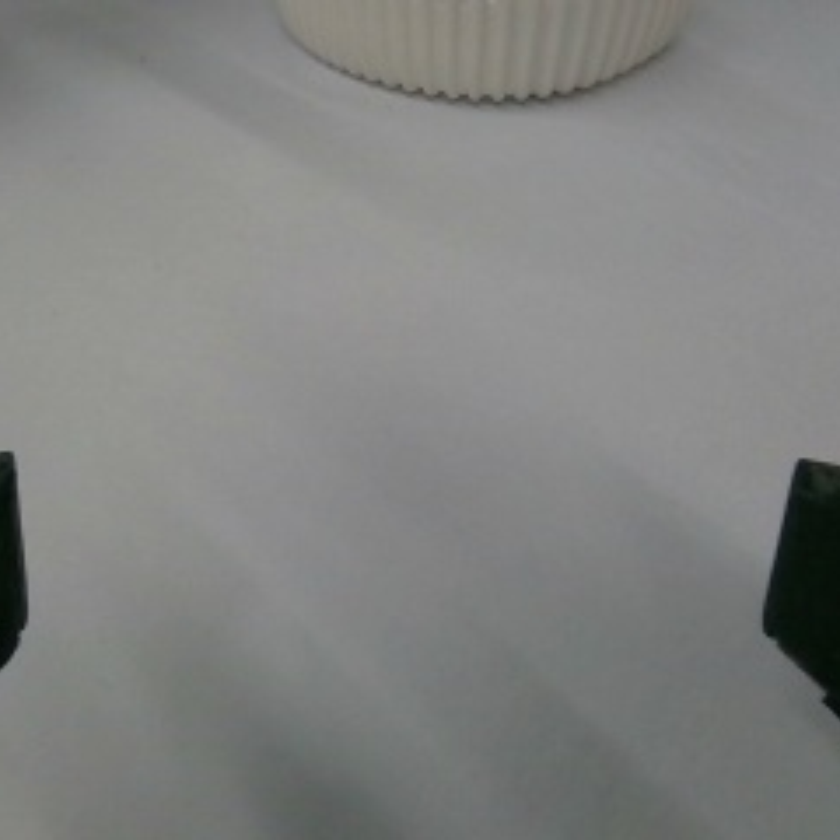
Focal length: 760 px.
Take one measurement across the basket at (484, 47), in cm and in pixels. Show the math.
Actual size: about 11.4 cm
Edge pixels: (306, 50), (659, 50)
Apparent size = 659 - 306 = 353 px
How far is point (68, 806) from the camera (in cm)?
12.2
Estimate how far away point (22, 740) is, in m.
0.130
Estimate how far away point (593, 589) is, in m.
0.135
